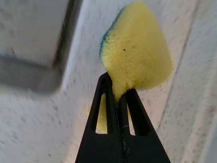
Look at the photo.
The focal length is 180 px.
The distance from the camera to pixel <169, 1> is 18.9cm.
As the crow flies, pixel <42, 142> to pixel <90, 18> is 12.3cm.
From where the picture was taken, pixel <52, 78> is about 17.0cm away.
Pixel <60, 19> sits 17.2cm from the camera.
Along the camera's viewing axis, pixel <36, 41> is 17.0cm out.
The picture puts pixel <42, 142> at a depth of 16.4cm.
